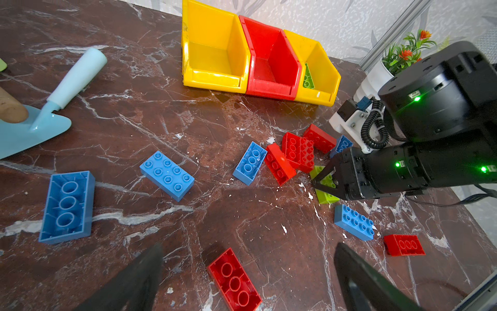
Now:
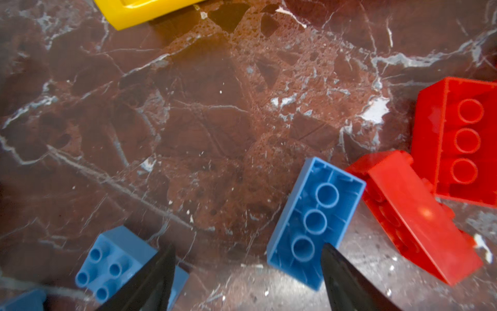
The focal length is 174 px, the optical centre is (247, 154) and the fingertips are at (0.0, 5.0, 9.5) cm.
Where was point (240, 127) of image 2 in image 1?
[223, 133]
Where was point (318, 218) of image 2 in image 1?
[253, 159]
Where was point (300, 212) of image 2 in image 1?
[247, 157]
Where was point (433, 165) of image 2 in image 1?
[284, 151]
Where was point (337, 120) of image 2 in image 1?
[259, 139]
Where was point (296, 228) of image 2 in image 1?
[246, 161]
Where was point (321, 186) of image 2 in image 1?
[254, 150]
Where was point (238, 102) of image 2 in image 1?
[223, 124]
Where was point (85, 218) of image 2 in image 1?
[135, 150]
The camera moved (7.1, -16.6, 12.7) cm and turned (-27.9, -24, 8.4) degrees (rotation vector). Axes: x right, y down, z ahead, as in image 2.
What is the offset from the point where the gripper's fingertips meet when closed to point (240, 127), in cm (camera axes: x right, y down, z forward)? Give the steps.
In image 1: (223, 133)
Lens distortion: small
Without the rotation = (223, 133) rotated by (27.9, 24, -8.4) degrees = (290, 29)
Parallax in y = 29 - 127 = -98 px
Pixels from centre = 29 - 154 = -125 px
Depth = (focal length * move down - pixels from centre * move ahead) / parallax = (174 * (-16.6) - (-125) * 12.7) / (-98) = (-2888.4 - (-1587.5)) / (-98) = -1300.9 / (-98) = 13.3 cm
Right of the camera: about -0.5 cm
Down from the camera: about -1.9 cm
Offset = (right, down, depth) - fingertips = (-0.5, -1.9, 13.3) - (0.0, 5.0, 9.5) = (-0.5, -6.9, 3.8) cm
Would closing now pinch that exact spot? no
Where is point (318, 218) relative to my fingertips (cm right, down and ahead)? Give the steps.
In image 1: (253, 159)
Lens distortion: small
Without the rotation = (253, 159) rotated by (27.9, 24, -8.4) degrees = (333, 54)
Parallax in y = 54 - 218 = -164 px
Pixels from centre = 54 - 154 = -100 px
Depth = (focal length * move down - pixels from centre * move ahead) / parallax = (174 * (-16.6) - (-100) * 12.7) / (-164) = (-2888.4 - (-1270)) / (-164) = -1618.4 / (-164) = 9.9 cm
Right of the camera: about 4.0 cm
Down from the camera: about 3.4 cm
Offset = (right, down, depth) - fingertips = (4.0, 3.4, 9.9) - (0.0, 5.0, 9.5) = (4.0, -1.6, 0.4) cm
Would closing now pinch that exact spot? maybe
